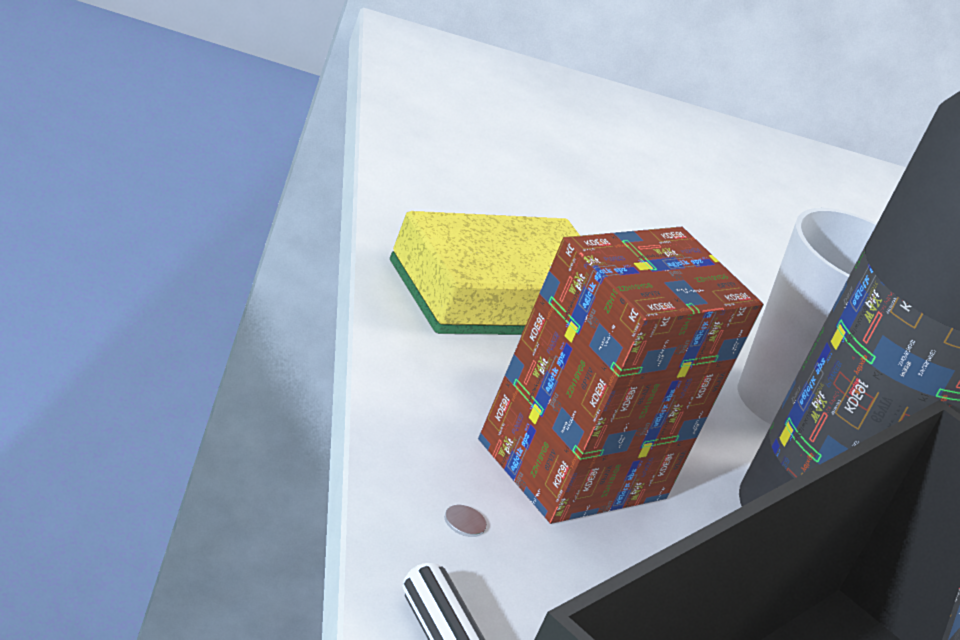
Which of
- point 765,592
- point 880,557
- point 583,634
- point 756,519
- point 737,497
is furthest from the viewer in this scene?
point 737,497

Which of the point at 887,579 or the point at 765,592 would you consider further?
the point at 887,579

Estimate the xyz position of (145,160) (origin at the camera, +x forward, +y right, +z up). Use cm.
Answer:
(290.3, -50.6, 24.1)

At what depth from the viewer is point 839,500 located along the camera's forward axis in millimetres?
857

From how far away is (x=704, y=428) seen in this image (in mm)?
1042

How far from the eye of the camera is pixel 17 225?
265.1 cm

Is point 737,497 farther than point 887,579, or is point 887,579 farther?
point 737,497

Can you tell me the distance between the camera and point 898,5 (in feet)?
4.436

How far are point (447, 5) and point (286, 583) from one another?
55.0 centimetres

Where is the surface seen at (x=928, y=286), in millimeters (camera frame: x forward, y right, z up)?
(884, 207, 15)

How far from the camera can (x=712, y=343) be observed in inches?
35.67

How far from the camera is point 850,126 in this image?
1.405 m

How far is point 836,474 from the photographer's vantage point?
32.60 inches

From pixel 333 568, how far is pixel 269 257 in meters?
0.610

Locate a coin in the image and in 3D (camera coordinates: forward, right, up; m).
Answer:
[465, 520], at (0.904, -0.007, -0.094)

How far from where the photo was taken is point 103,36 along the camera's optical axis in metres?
3.178

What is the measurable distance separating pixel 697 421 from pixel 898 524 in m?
0.108

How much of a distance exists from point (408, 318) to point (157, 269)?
1696 millimetres
